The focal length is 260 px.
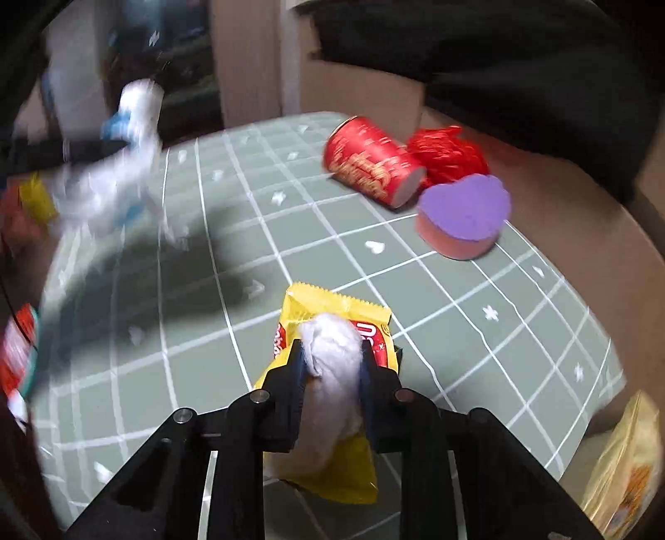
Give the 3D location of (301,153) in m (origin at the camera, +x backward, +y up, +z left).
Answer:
(-0.299, 0.166, 0.037)

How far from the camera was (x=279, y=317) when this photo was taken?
0.158 meters

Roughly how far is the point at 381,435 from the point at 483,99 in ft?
1.033

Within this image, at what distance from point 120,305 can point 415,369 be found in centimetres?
22.1

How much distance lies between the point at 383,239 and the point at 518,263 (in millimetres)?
139

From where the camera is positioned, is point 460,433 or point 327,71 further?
point 327,71

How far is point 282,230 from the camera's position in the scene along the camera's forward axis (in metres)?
0.206

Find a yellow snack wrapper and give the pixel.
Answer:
(333, 308)

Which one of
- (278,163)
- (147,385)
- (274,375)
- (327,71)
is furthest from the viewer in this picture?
(327,71)

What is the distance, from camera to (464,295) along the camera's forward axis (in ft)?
0.573

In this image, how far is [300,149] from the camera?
0.305m

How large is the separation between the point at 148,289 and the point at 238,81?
0.695m

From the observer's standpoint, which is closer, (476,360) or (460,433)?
(460,433)

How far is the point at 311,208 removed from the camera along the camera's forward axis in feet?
0.739

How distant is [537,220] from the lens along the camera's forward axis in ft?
0.690

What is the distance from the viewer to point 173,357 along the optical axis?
13.5cm

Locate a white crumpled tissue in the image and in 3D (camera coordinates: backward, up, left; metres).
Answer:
(333, 353), at (-0.101, -0.029, -0.001)

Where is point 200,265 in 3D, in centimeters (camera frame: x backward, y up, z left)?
(-18.1, 1.3, 10.2)

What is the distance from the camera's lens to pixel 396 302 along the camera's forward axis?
6.66 inches
